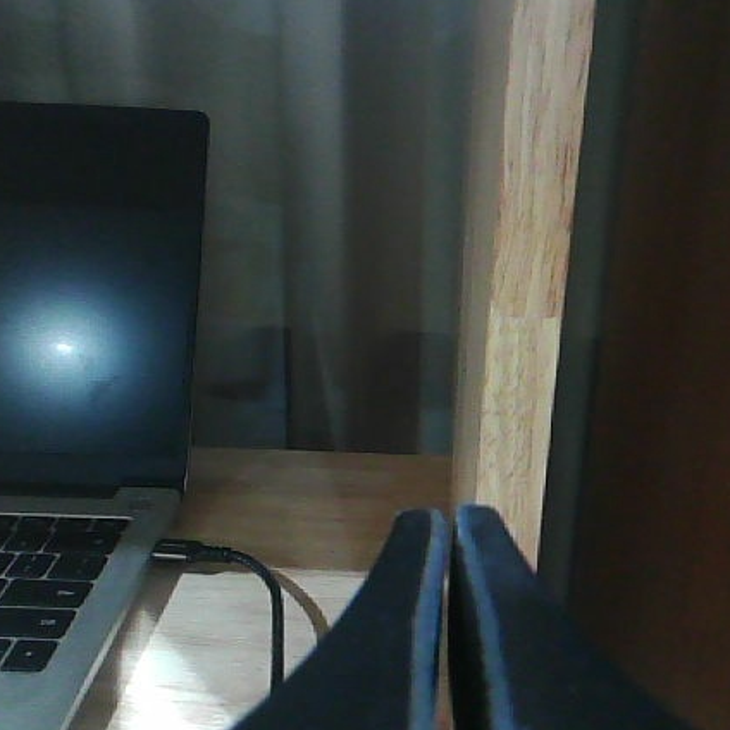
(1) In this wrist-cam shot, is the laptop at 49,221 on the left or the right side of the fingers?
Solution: Left
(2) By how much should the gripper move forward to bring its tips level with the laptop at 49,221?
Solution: 0.379 m
